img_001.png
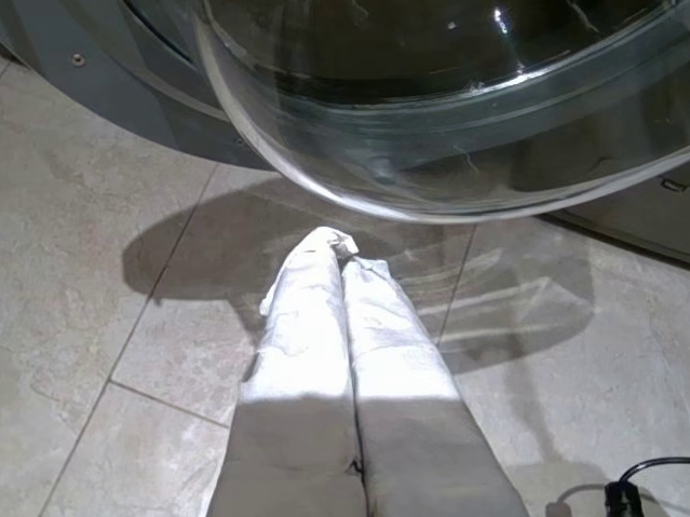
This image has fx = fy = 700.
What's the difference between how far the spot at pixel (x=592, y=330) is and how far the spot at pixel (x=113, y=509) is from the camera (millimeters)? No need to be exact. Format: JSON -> {"result_mm": 152}
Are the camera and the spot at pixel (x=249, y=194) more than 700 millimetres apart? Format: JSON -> {"result": true}
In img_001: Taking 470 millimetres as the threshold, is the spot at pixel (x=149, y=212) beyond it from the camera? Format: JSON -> {"result": true}
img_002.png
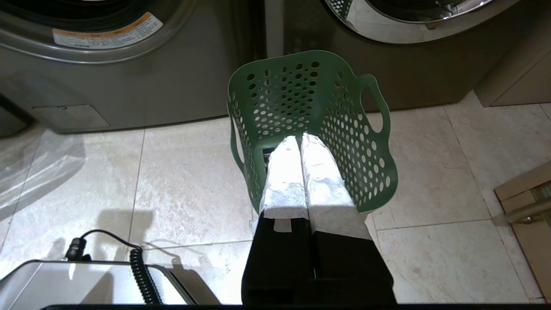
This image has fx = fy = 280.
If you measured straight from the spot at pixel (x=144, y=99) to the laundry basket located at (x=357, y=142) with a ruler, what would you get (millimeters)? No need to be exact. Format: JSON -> {"result_mm": 587}
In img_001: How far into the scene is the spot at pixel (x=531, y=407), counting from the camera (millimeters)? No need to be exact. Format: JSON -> {"result_mm": 809}
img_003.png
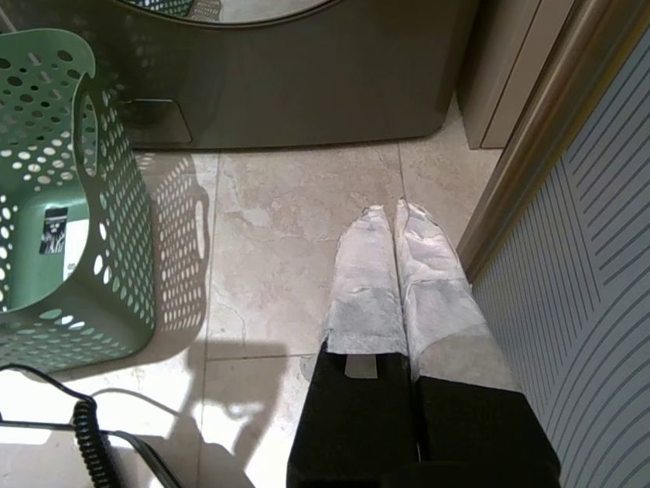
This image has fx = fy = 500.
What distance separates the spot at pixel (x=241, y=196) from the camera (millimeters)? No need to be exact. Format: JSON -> {"result_mm": 890}
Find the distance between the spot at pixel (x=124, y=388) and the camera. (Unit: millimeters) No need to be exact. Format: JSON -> {"result_mm": 747}
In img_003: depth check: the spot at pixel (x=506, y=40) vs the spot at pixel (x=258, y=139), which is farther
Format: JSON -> {"result": "spot at pixel (x=258, y=139)"}
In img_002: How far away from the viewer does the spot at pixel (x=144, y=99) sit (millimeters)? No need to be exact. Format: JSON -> {"result_mm": 777}
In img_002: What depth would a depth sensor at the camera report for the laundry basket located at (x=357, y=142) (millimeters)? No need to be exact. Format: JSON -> {"result_mm": 631}
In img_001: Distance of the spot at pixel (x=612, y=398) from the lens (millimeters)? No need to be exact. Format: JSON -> {"result_mm": 824}
